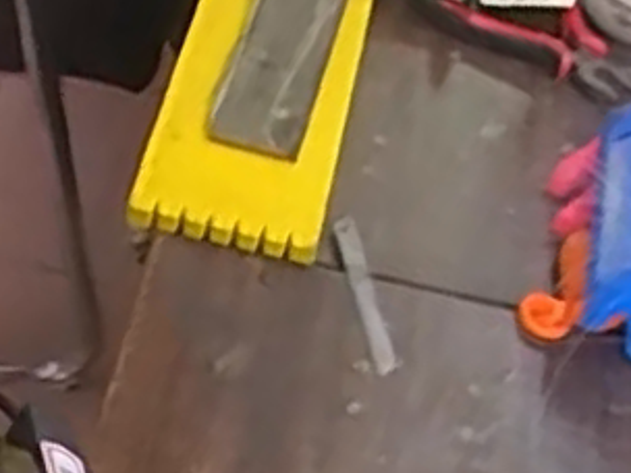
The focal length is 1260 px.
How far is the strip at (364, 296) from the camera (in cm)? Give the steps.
Endpoints: (340, 218), (389, 374)
Actual size ≈ 6.8 cm
Size in pixels = sqrt((389 - 340)^2 + (374 - 218)^2) = 164 px
Distance from the camera = focal length * actual size / size in pixels = 1260 * 6.8 / 164 = 52.2 cm
